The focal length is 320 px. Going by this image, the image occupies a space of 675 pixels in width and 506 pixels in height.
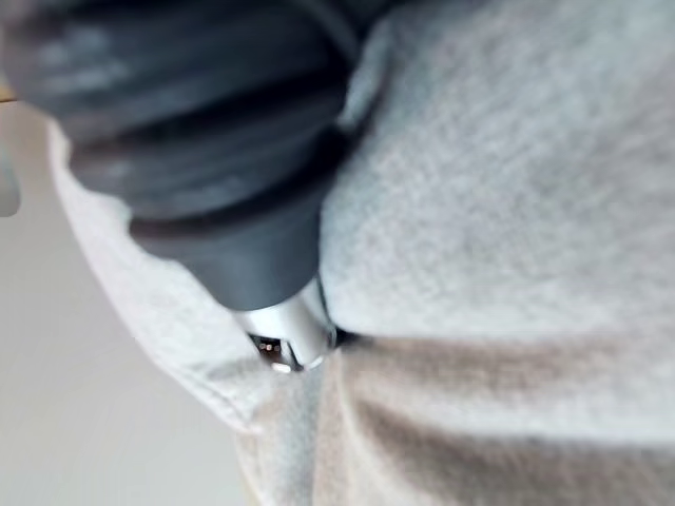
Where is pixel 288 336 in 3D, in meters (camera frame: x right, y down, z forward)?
(-0.010, 0.018, 0.080)

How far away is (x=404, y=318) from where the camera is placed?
70 mm

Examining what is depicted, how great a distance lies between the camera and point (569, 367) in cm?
5.5

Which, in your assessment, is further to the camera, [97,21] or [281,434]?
[281,434]

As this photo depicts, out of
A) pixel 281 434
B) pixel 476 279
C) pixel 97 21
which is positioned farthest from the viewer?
pixel 281 434

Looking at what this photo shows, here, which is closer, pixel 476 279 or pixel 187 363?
pixel 476 279

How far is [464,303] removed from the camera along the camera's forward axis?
0.204 ft

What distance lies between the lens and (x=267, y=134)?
5.3 cm

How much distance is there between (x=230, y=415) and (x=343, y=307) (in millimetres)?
69

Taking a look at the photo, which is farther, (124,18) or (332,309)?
(332,309)

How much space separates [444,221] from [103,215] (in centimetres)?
7.6

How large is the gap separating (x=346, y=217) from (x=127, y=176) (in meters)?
0.04

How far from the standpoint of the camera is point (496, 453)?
2.47 inches

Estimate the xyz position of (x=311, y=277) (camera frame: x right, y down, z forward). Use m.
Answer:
(-0.004, 0.003, 0.074)

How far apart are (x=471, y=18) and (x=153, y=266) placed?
0.280 ft

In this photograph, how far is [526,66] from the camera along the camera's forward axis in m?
0.05

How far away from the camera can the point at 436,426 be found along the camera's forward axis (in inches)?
2.72

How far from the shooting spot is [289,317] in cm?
7.6

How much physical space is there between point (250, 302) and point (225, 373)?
1.84 inches

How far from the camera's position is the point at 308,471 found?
0.338 feet

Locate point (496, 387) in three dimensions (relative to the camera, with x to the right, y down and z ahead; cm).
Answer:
(3.3, 2.4, 6.2)

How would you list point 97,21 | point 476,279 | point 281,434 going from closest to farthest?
point 97,21 < point 476,279 < point 281,434
